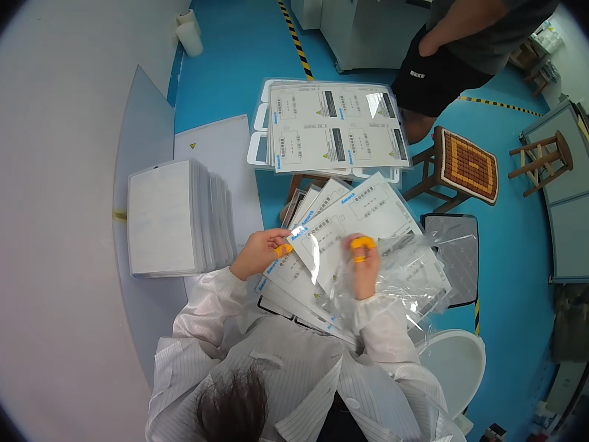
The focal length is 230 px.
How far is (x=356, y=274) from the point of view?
406 mm

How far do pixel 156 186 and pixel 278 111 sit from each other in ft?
1.706

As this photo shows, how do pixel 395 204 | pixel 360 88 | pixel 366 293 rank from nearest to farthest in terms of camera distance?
pixel 366 293 < pixel 395 204 < pixel 360 88

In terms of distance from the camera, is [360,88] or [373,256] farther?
[360,88]

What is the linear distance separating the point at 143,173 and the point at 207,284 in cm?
62.7

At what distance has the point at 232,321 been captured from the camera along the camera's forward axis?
474mm

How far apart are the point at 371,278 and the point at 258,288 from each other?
0.259m

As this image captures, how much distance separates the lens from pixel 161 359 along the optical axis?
279 millimetres

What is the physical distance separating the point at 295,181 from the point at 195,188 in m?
0.358

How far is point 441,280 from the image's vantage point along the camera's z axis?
18.38 inches

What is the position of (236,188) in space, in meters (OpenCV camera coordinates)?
(-0.315, -0.178, 1.198)

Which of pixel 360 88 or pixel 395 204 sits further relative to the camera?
pixel 360 88

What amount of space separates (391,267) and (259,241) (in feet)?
0.971

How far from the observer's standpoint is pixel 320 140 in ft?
1.839

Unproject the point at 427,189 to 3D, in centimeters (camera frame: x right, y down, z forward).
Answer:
(61.8, -14.8, 91.3)

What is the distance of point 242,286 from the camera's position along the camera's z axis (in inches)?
15.76

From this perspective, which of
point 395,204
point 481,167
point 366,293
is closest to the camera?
point 366,293

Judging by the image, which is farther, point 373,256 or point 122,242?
point 122,242

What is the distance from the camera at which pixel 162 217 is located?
706mm

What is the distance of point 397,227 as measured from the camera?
0.488 m

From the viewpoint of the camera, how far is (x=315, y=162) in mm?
550

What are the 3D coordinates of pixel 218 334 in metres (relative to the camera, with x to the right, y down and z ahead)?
(-0.144, 0.214, 0.372)

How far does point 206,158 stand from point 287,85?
31.24 inches
